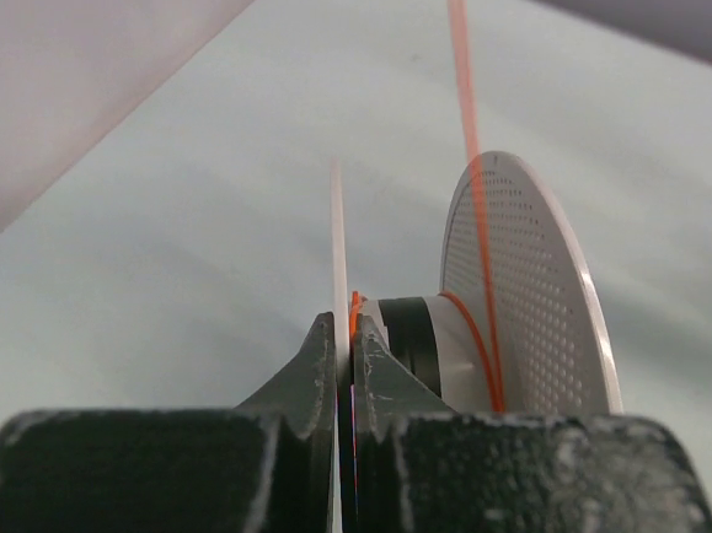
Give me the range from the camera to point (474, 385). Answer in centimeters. It's roughly 18.3 cm from the lens.
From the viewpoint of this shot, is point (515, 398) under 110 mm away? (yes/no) No
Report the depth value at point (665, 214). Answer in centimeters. It's 48.4 cm away.
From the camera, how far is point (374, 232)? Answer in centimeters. It's roughly 48.3 cm from the lens.
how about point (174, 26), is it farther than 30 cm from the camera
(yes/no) Yes
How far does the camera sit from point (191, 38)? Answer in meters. Depth: 0.597 m.
